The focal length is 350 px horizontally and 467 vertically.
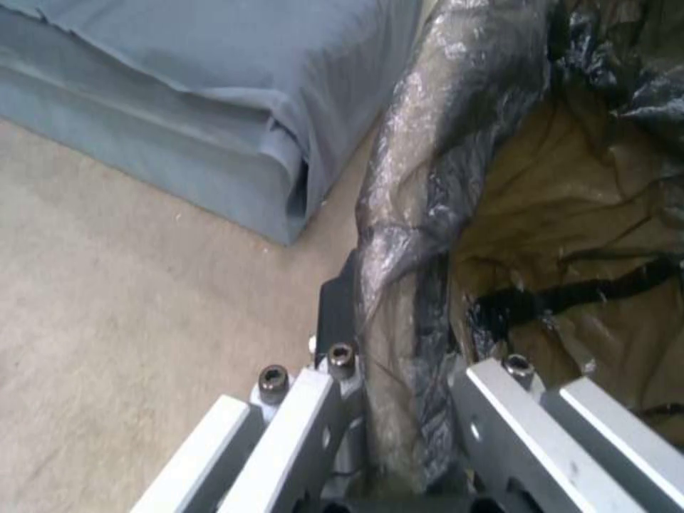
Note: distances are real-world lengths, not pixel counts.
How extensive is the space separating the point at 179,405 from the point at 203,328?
109 millimetres

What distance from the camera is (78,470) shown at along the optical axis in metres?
0.474

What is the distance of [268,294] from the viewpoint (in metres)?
0.645

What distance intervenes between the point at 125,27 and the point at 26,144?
24.69 inches

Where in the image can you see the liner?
(420, 234)

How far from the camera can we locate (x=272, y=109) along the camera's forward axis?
0.452 m

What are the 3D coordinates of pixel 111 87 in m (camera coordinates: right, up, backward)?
(-0.402, 0.231, -0.602)

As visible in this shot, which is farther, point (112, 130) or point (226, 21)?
point (112, 130)

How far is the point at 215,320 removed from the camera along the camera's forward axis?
24.13 inches

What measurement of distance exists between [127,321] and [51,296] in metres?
0.172

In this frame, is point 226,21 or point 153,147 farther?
point 153,147

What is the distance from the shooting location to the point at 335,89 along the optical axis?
575 millimetres

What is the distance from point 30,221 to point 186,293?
434 millimetres

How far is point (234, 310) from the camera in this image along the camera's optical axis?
2.057 ft

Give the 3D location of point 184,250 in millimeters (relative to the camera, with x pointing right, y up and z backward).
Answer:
(-320, 19, -709)

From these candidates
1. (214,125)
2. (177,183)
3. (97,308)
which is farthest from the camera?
(177,183)

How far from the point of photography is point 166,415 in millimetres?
518

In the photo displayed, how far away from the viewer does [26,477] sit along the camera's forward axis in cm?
47.1
